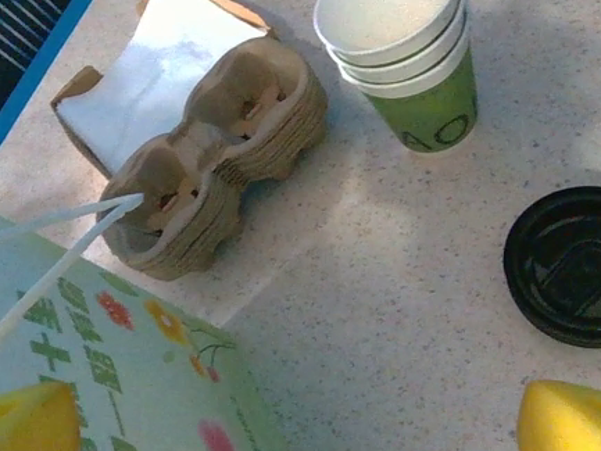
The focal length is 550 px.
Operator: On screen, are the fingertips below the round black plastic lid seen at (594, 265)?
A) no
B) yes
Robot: B) yes
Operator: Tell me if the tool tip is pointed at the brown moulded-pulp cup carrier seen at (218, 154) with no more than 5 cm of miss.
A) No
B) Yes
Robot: A) No
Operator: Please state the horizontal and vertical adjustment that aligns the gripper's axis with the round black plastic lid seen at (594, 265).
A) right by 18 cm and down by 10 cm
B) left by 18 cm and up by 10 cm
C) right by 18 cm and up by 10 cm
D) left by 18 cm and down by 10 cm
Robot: A) right by 18 cm and down by 10 cm
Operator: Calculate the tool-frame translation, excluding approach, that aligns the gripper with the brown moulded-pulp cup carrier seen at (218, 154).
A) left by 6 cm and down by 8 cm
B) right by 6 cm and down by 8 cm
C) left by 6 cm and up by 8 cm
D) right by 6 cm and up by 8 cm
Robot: A) left by 6 cm and down by 8 cm
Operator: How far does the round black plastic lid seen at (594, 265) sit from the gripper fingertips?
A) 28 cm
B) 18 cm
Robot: A) 28 cm
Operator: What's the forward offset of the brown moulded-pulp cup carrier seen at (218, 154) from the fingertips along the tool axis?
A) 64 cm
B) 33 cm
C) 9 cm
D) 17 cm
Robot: B) 33 cm
